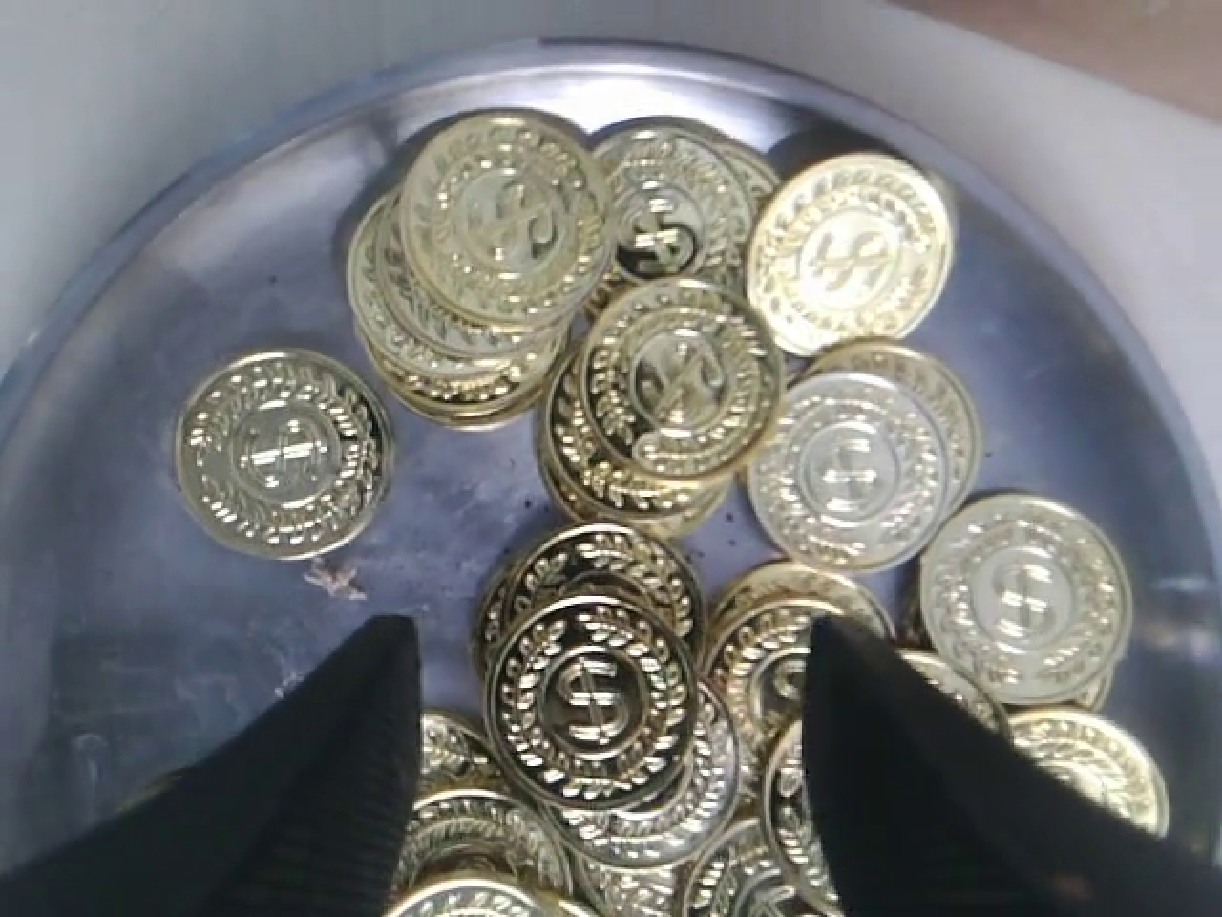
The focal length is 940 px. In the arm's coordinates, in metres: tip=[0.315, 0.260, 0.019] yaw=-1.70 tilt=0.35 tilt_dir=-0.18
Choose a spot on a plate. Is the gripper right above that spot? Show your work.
Plate: pixel (134, 575)
Going straight down, the gripper lands at: (609, 628)
Gap right in the image ≈ -0.076 m
Gap up in the image ≈ 0.007 m
Image right, in the arm's axes = (cos(yaw), sin(yaw)) = (cos(-1.70), sin(-1.70)) = (-0.129, -0.992)
Image up, in the arm's axes = (-sin(yaw), cos(yaw)) = (0.992, -0.129)
Move = gap right × image right + gap up × image up = -0.076 × (-0.129, -0.992) + 0.007 × (0.992, -0.129) = (0.017, 0.074) m
New position = tip + move = (0.315, 0.260) + (0.017, 0.074) = (0.332, 0.334) m
Distance to move = √(0.017² + 0.074²) = 0.076 m
Lined up (within 0.02 m)? 0.076 ≥ 0.02, so no
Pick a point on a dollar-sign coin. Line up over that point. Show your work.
Dollar-sign coin: pixel (594, 702)
Going straight down, the gripper lands at: (609, 628)
Gap right in the image ≈ -0.002 m
Gap up in the image ≈ -0.011 m
Image right, in the arm's axes = (cos(yaw), sin(yaw)) = (cos(-1.70), sin(-1.70)) = (-0.129, -0.992)
Image up, in the arm's axes = (-sin(yaw), cos(yaw)) = (0.992, -0.129)
Move = gap right × image right + gap up × image up = -0.002 × (-0.129, -0.992) + (-0.011) × (0.992, -0.129) = (-0.011, 0.003) m
New position = tip + move = (0.315, 0.260) + (-0.011, 0.003) = (0.304, 0.263) m
Distance to move = √((-0.011)² + 0.003²) = 0.011 m
Lined up before moving (within 0.02 m)? 0.011 < 0.02, so yes
